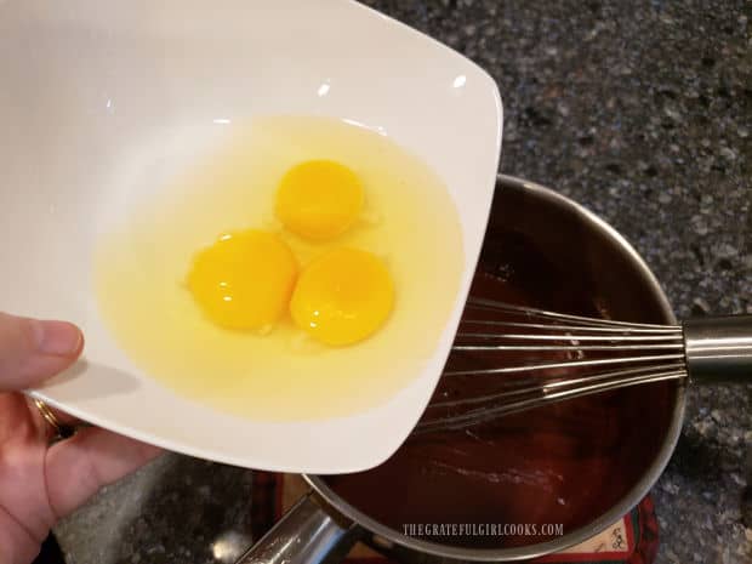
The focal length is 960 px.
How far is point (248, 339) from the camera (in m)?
0.349
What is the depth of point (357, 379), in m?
0.332
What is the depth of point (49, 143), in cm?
34.4
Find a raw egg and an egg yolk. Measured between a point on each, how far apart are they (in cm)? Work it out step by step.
Raw egg: pixel (279, 266), depth: about 35.7 cm
Egg yolk: pixel (244, 279), depth: about 35.0 cm
Offset in the image plane: about 1.3 cm
Depth offset = 35.7 - 35.0 = 0.7 cm
Distance = sqrt(offset in the image plane^2 + depth offset^2) = sqrt(1.3^2 + 0.7^2) = 1.5 cm
